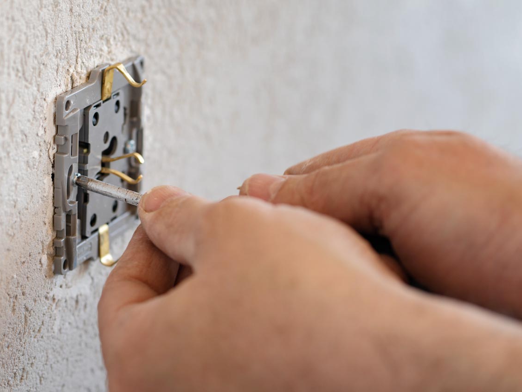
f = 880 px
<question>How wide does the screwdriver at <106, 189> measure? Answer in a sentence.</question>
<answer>I'd estimate 4 mm.</answer>
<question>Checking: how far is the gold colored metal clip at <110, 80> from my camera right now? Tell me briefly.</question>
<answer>Depth: 301 mm.</answer>
